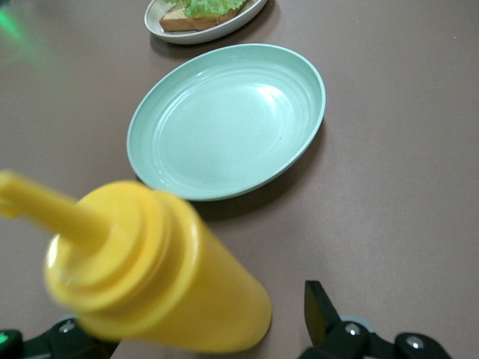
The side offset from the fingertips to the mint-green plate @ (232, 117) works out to 0.3 cm to the right.
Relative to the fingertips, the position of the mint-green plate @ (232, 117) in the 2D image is higher.
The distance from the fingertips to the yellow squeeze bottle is 9.7 cm.
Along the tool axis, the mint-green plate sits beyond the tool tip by 15.0 cm.
